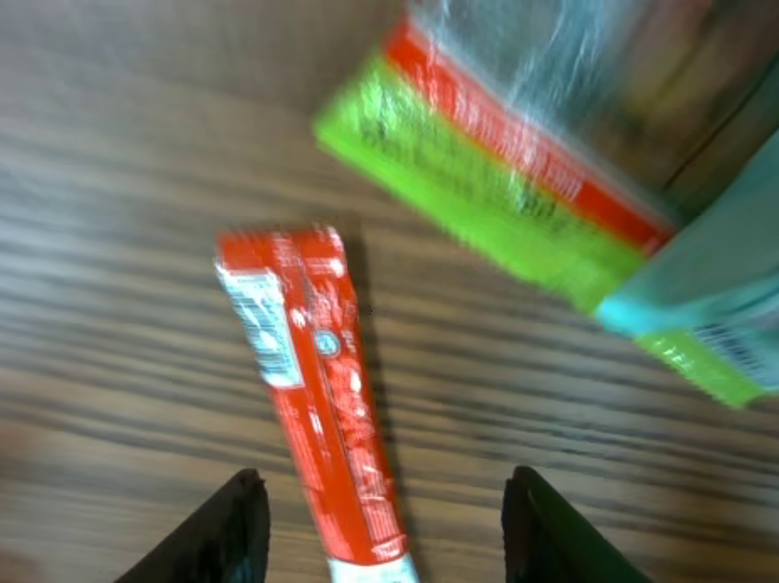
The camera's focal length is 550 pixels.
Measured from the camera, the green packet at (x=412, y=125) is 0.12 m away.
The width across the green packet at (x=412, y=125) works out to 0.03 m.
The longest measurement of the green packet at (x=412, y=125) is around 0.08 m.
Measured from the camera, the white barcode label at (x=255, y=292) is 0.14 m away.
